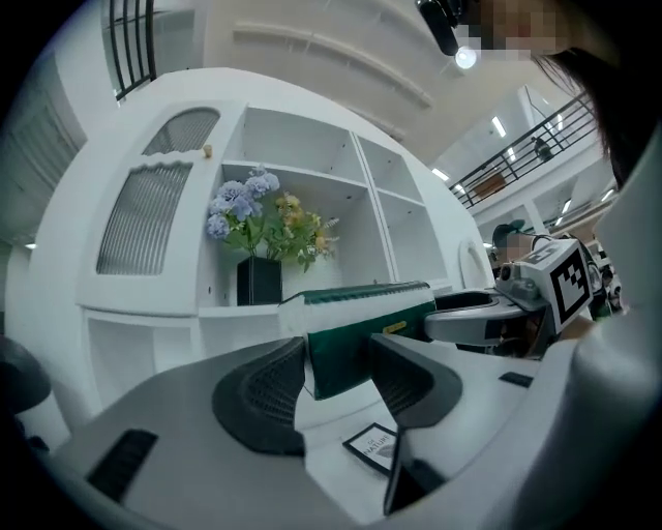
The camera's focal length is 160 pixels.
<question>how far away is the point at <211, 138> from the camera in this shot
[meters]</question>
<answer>I'd say 0.263 m.</answer>
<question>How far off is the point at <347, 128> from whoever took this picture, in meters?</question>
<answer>The camera is 0.517 m from the point at <347, 128>.</answer>
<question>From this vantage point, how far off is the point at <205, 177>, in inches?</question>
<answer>The depth is 9.4 in.</answer>
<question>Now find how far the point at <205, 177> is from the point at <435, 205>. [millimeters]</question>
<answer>1511 mm or so.</answer>
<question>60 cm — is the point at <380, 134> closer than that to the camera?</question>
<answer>No.</answer>
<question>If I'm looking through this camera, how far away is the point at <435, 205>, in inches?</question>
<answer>Estimated at 45.8 in.</answer>
